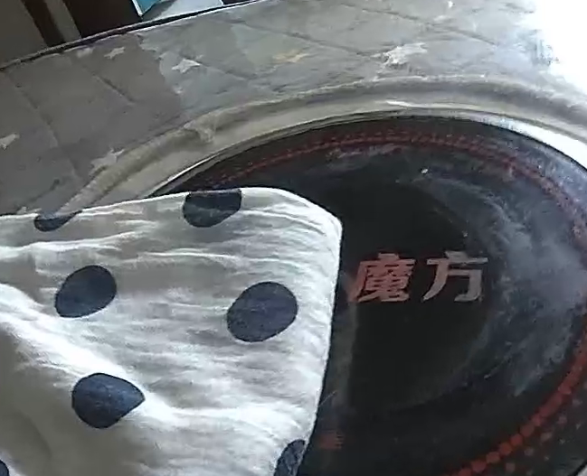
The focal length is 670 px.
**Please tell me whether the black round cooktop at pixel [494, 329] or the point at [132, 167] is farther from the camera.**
point at [132, 167]

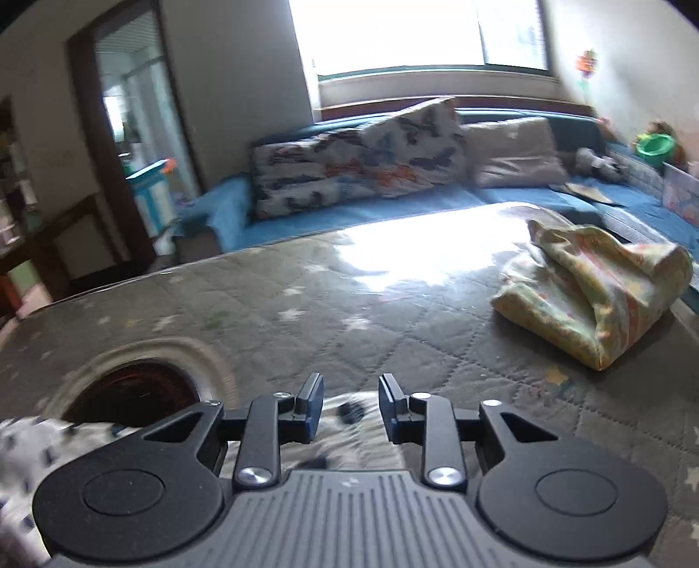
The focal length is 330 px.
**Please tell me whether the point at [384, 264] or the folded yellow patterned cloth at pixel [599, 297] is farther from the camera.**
point at [384, 264]

